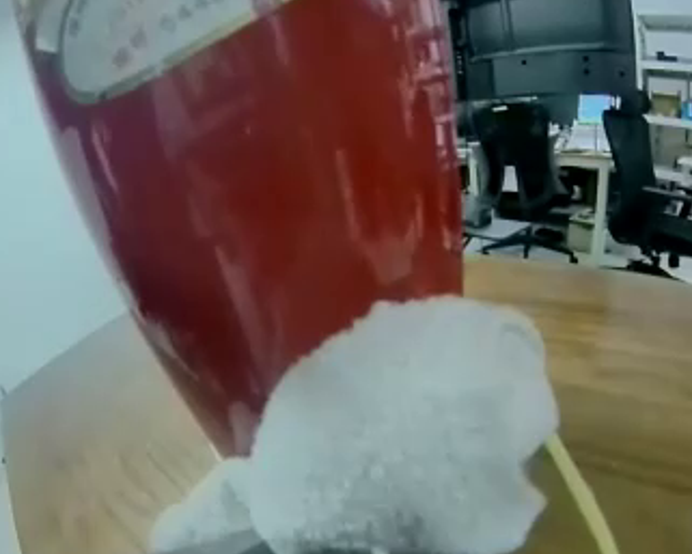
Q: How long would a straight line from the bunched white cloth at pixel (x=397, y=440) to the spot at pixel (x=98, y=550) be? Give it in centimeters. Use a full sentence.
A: The distance from the bunched white cloth at pixel (x=397, y=440) to the spot at pixel (x=98, y=550) is 24.2 cm.
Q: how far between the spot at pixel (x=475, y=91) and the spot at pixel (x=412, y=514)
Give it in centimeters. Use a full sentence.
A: The straight-line distance between the spot at pixel (x=475, y=91) and the spot at pixel (x=412, y=514) is 103.8 cm.
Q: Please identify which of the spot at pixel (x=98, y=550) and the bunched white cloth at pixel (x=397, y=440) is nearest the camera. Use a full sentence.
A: Comparing the spot at pixel (x=98, y=550) with the bunched white cloth at pixel (x=397, y=440), the nearer to the camera is the bunched white cloth at pixel (x=397, y=440).
